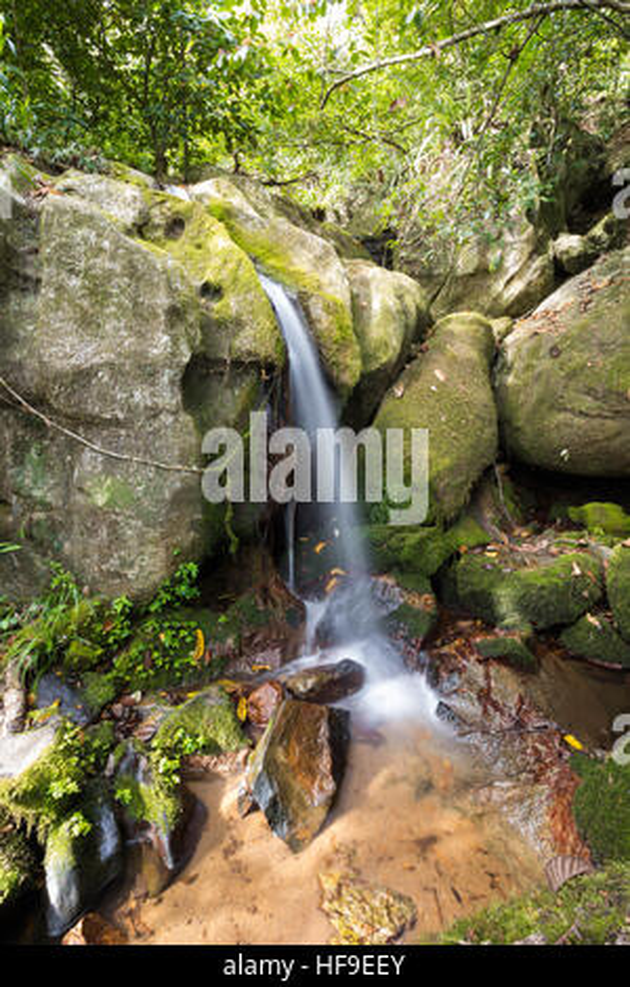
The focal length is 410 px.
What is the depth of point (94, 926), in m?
2.11
